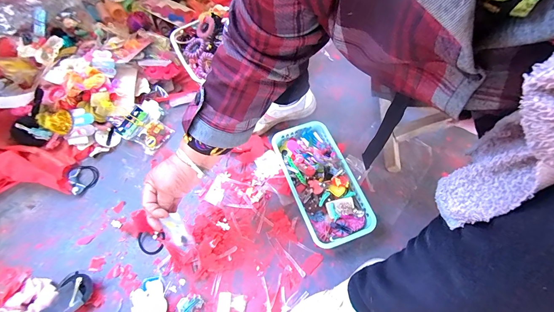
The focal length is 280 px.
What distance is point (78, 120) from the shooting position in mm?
630

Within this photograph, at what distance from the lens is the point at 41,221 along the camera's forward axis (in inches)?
22.87

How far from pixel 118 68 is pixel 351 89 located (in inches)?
22.82

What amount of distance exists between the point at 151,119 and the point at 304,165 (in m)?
0.390

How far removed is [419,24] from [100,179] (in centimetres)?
67.8

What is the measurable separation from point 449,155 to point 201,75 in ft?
1.992

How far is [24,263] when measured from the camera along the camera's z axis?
0.540 m

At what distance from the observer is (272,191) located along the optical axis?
0.612 m

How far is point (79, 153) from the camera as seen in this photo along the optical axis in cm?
63.9

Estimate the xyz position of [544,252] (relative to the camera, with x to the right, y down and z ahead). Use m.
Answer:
(0.146, 0.053, 0.153)

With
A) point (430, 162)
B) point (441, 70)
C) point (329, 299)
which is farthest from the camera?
point (430, 162)

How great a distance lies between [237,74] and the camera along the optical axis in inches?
14.30

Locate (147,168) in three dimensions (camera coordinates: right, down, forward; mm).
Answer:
(-299, 28, 646)

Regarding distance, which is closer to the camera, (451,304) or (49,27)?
(451,304)

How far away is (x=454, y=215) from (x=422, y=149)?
51.1cm

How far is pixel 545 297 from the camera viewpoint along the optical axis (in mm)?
154

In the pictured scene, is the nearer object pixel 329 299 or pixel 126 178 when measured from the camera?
pixel 329 299

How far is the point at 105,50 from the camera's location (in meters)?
0.668

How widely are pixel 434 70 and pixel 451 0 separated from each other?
9.2 cm

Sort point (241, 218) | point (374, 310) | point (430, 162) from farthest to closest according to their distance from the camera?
point (430, 162)
point (241, 218)
point (374, 310)

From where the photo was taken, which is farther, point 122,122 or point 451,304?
point 122,122

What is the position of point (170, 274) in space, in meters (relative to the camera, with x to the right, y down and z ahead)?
(-0.202, 0.225, 0.531)

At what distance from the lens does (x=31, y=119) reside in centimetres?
65.3
